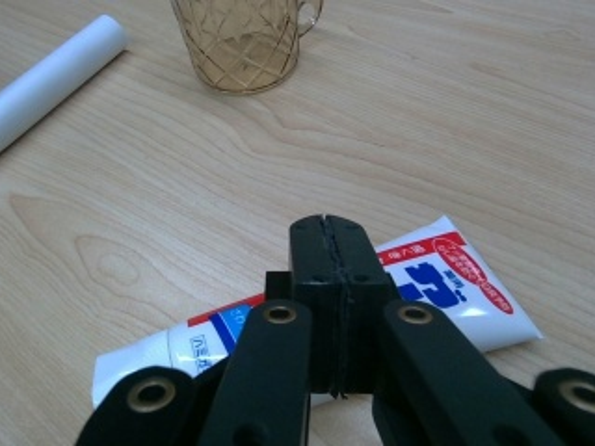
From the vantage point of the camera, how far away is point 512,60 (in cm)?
25.7

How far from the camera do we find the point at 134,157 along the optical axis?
0.756 ft

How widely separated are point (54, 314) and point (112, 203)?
0.063m

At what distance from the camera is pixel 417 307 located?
74 mm

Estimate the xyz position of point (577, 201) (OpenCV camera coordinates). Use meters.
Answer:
(0.132, -0.010, 0.193)

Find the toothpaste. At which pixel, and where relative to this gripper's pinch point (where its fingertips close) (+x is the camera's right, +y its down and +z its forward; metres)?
(445,288), offset (0.048, 0.018, 0.038)

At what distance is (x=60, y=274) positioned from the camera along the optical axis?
0.620 ft

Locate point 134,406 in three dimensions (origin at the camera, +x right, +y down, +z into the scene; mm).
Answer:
(-22, 25, 53)

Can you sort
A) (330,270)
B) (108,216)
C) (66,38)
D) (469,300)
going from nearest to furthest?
1. (330,270)
2. (469,300)
3. (108,216)
4. (66,38)

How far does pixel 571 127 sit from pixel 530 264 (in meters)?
0.096

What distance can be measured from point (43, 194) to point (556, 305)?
0.256m

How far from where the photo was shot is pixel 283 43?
0.803 ft

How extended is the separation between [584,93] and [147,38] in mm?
296

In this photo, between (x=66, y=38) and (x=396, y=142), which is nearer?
(x=396, y=142)

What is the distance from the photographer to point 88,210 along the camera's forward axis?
0.210 m

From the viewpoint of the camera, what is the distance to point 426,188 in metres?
0.203

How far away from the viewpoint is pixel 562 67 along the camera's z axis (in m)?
0.250

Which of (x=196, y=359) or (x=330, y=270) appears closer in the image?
(x=330, y=270)
